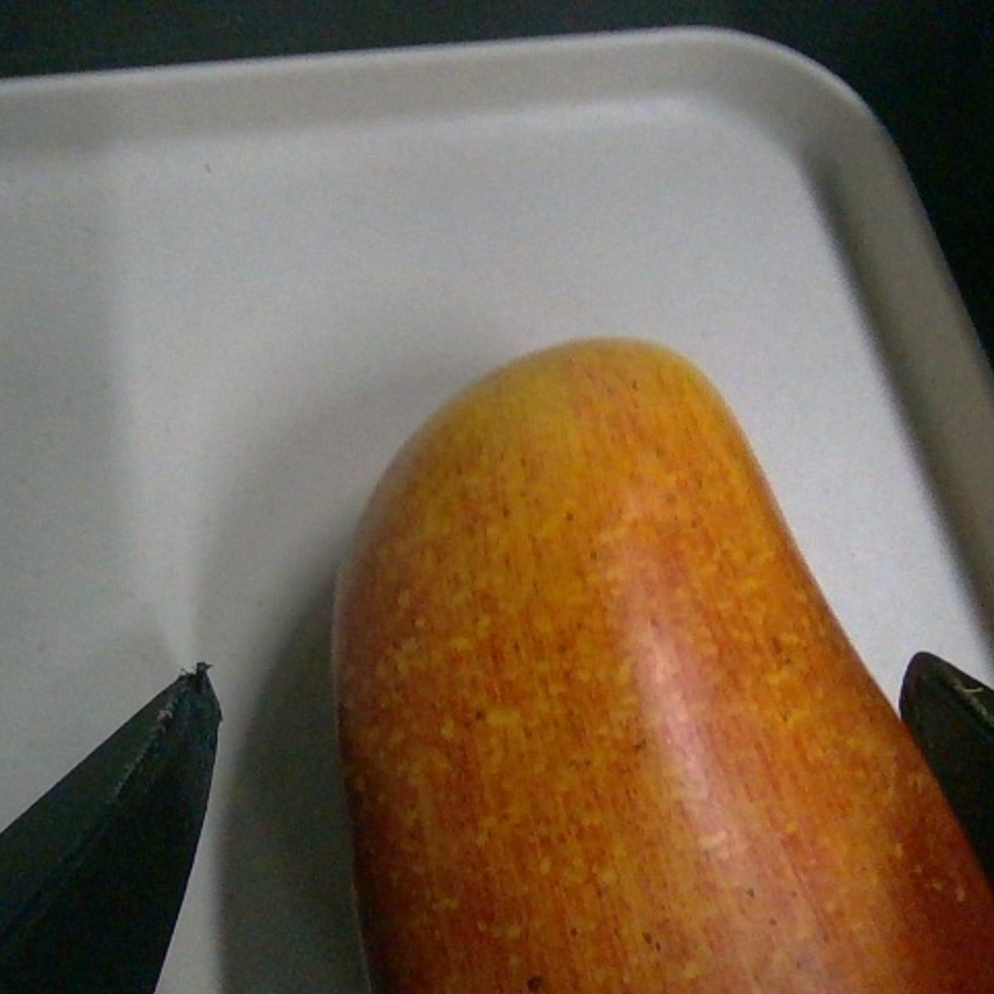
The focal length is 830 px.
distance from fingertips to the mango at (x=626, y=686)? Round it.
3 cm.
